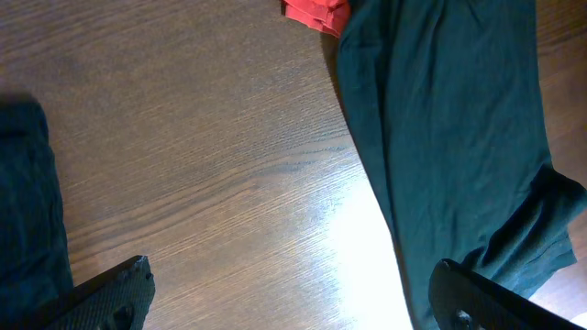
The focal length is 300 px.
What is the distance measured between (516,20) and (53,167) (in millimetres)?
470

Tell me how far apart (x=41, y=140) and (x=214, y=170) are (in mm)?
142

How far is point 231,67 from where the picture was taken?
27.1cm

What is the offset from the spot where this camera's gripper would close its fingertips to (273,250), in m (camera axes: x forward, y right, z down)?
(0.213, -0.017, 0.055)

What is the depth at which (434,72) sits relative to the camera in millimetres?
297

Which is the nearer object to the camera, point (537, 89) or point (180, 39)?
point (180, 39)

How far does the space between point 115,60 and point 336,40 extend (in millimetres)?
199

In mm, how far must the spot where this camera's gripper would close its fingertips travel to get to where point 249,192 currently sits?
202

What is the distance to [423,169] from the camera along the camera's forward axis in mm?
316

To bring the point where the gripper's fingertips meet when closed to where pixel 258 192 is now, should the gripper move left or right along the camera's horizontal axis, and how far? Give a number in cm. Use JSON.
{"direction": "left", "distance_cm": 3.2}

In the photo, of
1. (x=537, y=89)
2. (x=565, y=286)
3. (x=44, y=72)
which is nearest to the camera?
(x=44, y=72)

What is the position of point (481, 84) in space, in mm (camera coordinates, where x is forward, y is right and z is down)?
(313, 203, -84)

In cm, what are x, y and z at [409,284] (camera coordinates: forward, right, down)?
(34.4, 13.8, 14.1)

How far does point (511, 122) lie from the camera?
0.33 m

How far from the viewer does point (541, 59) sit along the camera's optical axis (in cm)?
33.9

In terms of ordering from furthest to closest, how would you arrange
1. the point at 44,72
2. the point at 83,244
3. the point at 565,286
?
1. the point at 565,286
2. the point at 83,244
3. the point at 44,72

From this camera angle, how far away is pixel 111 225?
0.27m

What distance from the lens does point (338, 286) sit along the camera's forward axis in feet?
1.09

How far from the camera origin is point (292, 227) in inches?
12.15

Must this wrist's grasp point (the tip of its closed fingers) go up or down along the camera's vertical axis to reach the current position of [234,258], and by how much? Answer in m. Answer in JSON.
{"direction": "down", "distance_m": 0.060}

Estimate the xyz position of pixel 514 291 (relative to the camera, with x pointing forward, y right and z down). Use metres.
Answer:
(0.374, 0.283, 0.162)

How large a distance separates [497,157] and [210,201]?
1.036ft

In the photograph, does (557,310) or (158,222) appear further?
(557,310)

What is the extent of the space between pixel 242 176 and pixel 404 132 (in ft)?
0.55

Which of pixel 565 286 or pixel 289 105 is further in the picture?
pixel 565 286

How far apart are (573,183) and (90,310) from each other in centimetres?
45.6

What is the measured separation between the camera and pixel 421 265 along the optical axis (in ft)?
1.12
